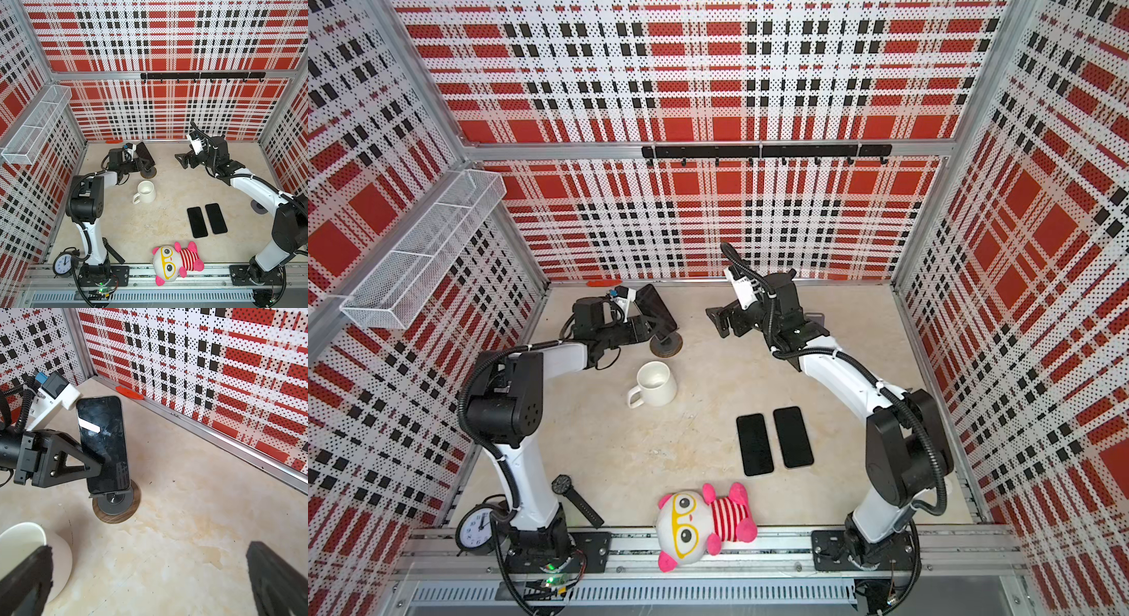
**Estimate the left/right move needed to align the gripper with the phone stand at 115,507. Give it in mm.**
left 63 mm

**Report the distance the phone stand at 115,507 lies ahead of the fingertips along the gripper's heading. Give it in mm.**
around 229 mm

